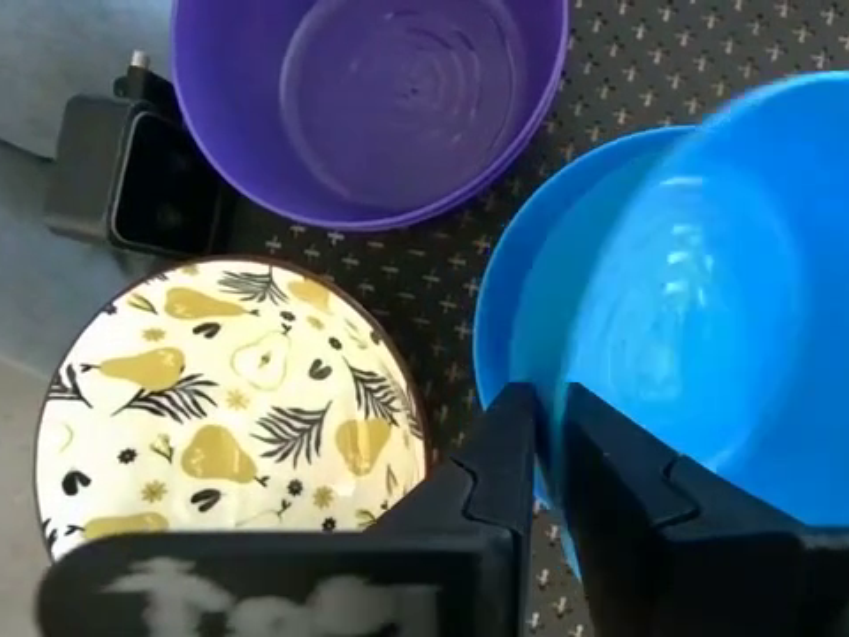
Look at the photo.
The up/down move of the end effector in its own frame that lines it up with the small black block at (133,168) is 4 centimeters up.
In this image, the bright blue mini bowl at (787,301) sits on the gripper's right.
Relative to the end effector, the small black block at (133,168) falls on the left.
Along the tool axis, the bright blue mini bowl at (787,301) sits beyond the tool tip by 5 centimeters.
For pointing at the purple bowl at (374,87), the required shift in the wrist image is up.
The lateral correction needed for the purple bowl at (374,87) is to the left.
